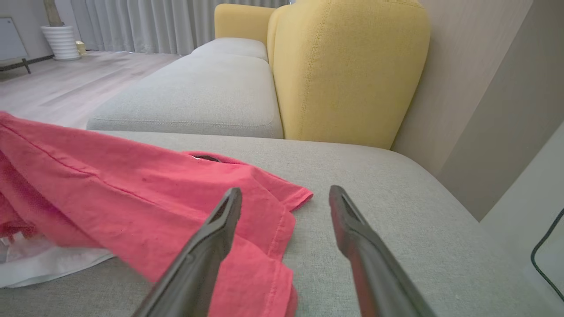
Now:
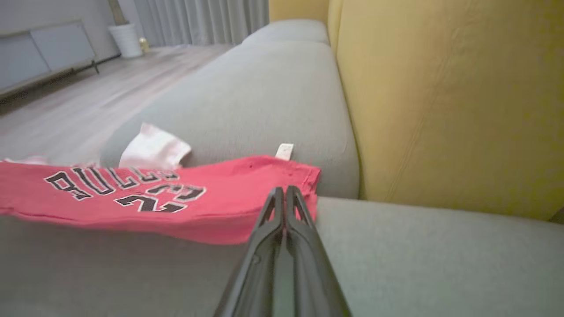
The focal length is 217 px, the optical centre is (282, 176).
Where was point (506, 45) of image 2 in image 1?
[333, 57]
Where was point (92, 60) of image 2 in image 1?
[23, 59]
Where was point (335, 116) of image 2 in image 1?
[266, 103]
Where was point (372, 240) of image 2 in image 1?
[277, 143]
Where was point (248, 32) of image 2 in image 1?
[194, 45]
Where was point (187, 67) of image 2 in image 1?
[131, 72]
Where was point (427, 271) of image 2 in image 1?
[299, 150]
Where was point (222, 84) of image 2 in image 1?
[183, 79]
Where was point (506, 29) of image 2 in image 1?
[332, 50]
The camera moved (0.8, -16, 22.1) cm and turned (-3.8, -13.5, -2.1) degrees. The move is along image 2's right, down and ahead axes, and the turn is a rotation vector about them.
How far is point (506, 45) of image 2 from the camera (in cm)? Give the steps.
Same point in image 1: (333, 57)
Lens distortion: too large to triangulate
Estimated depth ≈ 20.2 cm
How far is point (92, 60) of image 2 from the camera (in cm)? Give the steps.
Same point in image 1: (23, 59)
Lens distortion: too large to triangulate
Estimated depth ≈ 214.2 cm
